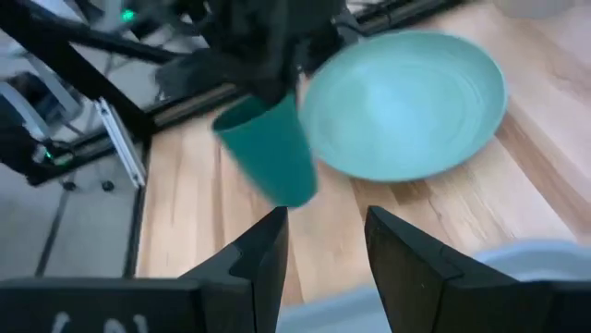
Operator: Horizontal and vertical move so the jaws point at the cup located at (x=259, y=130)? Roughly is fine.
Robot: 4 centimeters left, then 0 centimeters up
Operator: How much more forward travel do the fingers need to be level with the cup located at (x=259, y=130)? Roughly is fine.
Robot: 13 centimeters
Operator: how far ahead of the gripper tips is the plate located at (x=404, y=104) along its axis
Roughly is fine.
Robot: 31 centimeters
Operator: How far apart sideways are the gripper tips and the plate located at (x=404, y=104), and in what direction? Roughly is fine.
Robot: 13 centimeters right
